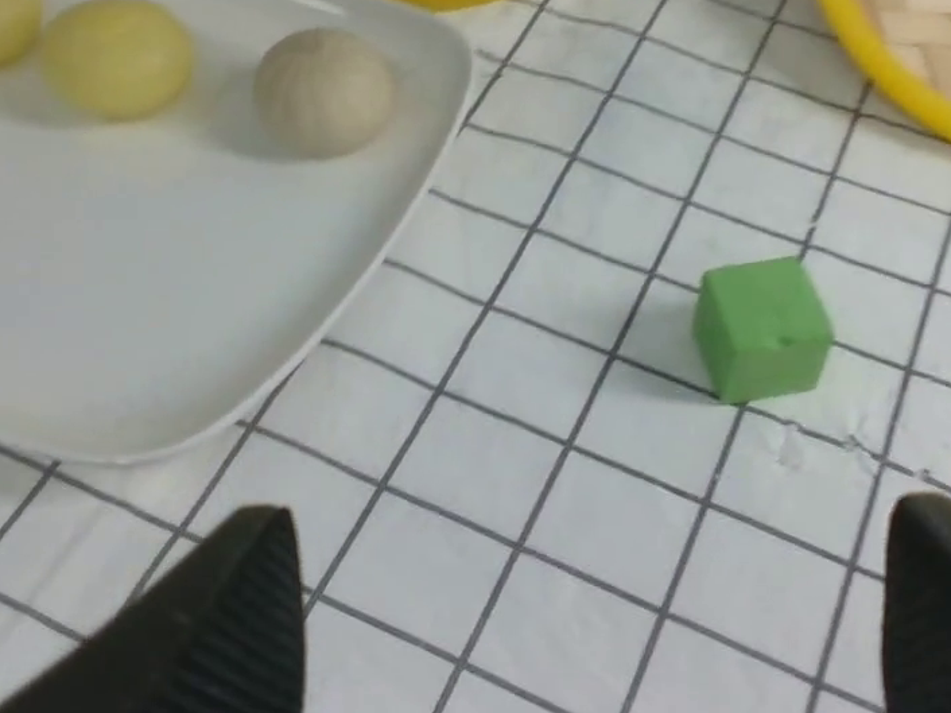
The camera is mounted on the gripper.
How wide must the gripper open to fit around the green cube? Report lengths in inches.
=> about 1.8 inches
